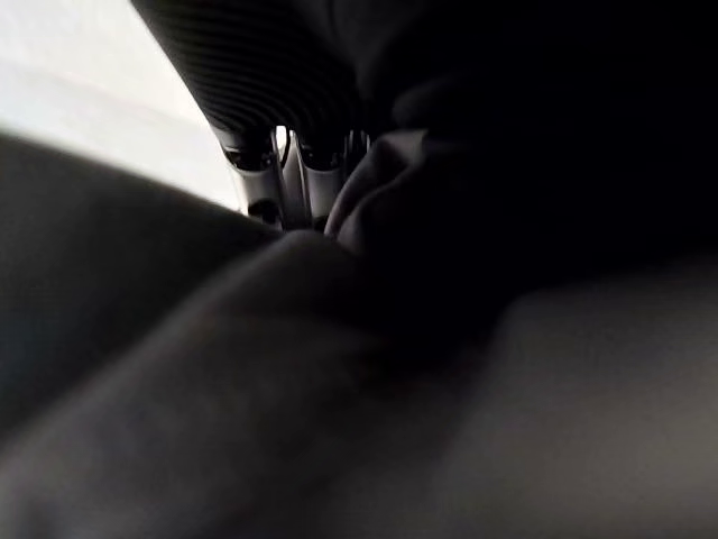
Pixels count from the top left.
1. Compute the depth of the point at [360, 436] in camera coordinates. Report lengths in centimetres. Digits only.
5.3
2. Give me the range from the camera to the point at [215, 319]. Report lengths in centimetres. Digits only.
6.3
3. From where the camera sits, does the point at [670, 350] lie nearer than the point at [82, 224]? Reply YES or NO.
YES
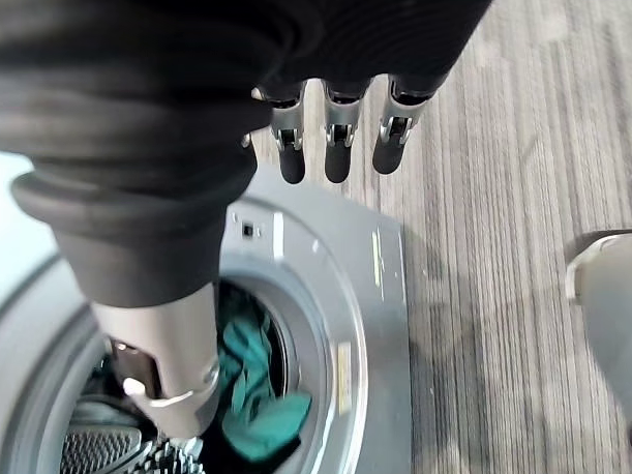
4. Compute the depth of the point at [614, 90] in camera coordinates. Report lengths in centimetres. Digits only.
54.6
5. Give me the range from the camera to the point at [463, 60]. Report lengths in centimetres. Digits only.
71.0
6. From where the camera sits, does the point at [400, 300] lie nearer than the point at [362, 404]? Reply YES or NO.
NO
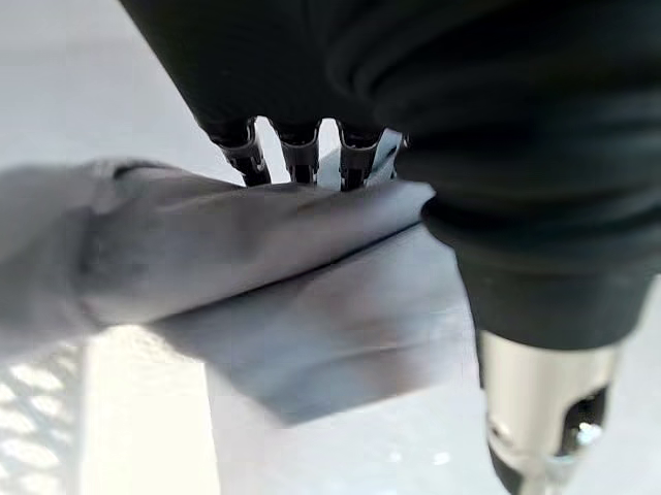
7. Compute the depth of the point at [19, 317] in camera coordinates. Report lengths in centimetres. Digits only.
13.4
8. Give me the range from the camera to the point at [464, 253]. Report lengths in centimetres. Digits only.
7.1
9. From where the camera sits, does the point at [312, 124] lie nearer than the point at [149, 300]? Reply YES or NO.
YES
